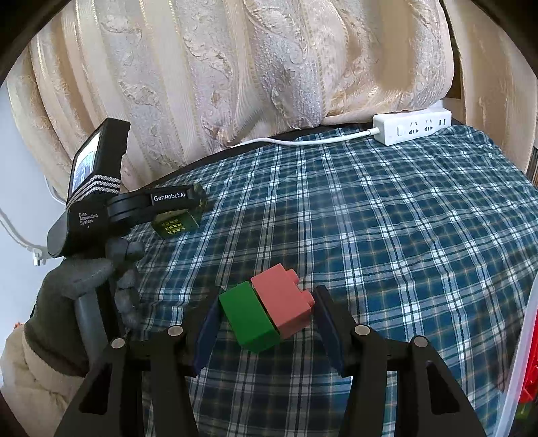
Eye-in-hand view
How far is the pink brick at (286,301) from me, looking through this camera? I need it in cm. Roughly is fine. 10 cm
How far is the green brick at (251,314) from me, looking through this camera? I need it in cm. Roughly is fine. 10 cm
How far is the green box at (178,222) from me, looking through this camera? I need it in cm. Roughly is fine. 24 cm
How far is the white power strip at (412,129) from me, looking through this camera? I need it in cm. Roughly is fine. 24 cm
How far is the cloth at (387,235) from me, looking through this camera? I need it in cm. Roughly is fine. 16 cm
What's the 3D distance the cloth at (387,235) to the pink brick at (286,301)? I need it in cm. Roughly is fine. 12 cm
